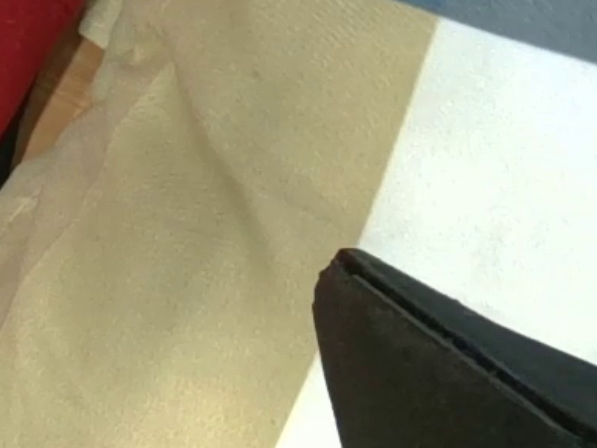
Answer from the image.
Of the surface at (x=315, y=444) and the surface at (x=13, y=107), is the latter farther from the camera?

yes

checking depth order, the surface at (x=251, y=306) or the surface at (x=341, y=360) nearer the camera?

The surface at (x=341, y=360), by the look of it.

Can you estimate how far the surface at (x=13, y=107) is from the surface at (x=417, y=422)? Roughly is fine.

~23 cm

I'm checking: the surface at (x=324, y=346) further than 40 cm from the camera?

no

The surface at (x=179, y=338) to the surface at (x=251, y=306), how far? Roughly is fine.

My estimate is 2 cm.

